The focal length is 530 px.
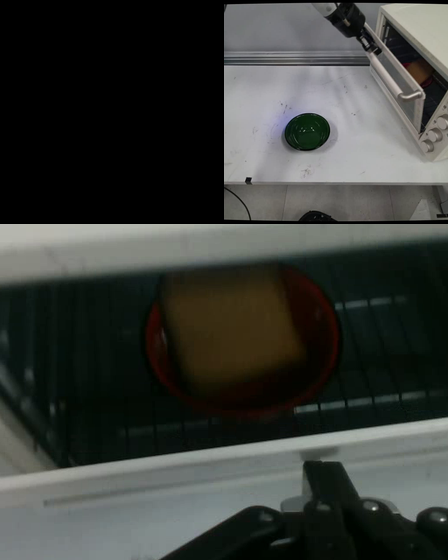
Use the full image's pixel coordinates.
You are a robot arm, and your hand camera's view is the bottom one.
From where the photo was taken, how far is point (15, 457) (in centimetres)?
33.6

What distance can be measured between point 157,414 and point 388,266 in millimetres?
272

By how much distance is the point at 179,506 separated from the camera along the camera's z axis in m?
0.442

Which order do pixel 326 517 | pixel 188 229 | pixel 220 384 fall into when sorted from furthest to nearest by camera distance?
pixel 220 384 > pixel 188 229 > pixel 326 517

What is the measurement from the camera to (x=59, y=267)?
192 millimetres

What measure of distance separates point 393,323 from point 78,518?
33.1 centimetres

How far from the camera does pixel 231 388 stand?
1.401 feet

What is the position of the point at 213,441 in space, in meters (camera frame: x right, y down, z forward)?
(-0.008, 0.042, 0.446)

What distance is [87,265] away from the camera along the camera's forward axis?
0.193 metres

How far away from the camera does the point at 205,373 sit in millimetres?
428

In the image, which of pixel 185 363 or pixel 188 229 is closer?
pixel 188 229

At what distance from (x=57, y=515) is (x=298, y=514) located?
0.352 meters

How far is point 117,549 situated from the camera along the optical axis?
1.402ft

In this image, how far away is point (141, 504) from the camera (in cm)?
44.5

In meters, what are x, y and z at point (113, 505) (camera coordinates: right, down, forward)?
(-0.092, 0.095, 0.446)

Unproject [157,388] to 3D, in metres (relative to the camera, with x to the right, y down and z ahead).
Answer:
(-0.059, -0.003, 0.471)

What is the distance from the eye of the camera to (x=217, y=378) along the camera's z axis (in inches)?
16.81

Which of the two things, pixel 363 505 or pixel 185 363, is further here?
pixel 185 363

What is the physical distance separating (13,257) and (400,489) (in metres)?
0.359

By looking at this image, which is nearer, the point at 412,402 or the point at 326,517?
the point at 326,517

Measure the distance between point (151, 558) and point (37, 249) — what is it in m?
0.299

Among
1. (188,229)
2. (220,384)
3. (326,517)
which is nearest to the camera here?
(326,517)

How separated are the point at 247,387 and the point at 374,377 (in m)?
0.124
